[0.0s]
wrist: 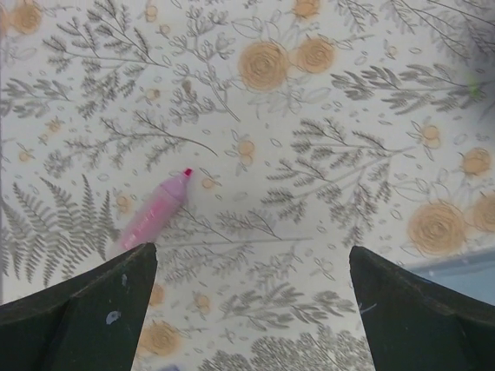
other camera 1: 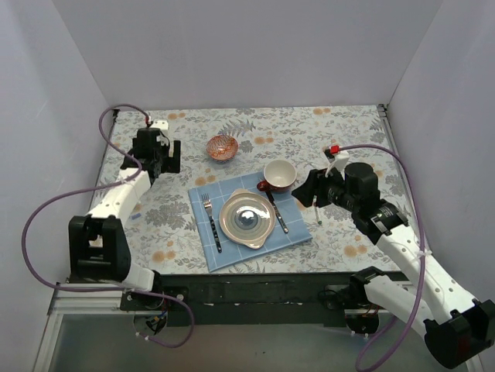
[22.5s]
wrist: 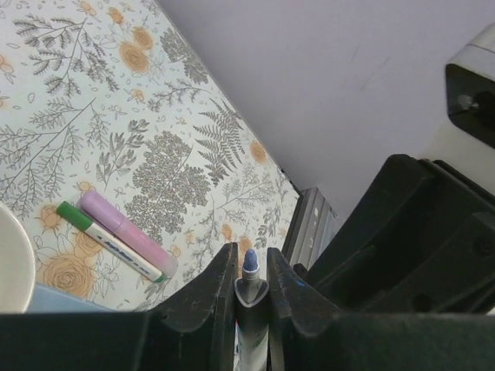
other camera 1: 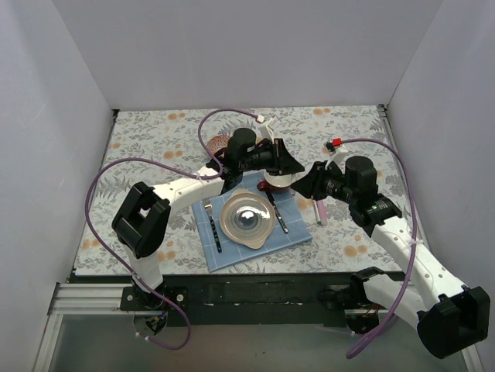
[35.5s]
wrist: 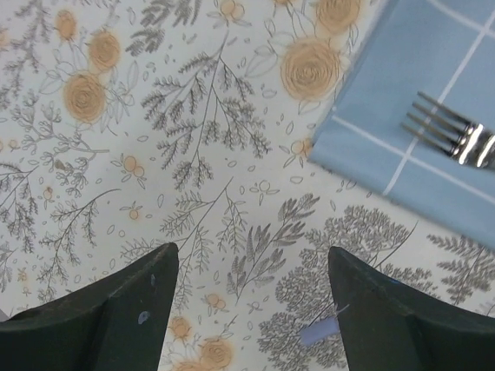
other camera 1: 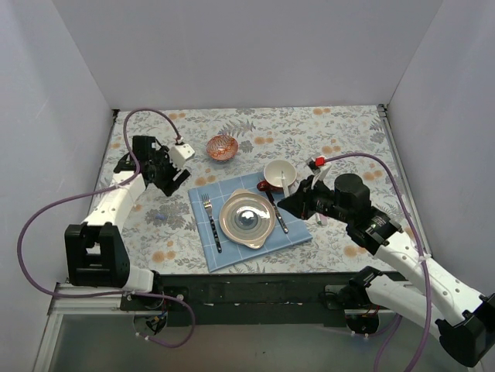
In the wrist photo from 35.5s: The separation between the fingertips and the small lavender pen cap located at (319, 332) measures 14.7 cm.
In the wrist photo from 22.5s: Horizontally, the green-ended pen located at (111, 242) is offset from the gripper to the left.
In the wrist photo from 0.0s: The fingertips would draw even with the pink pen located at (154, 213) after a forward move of 9.6 cm.
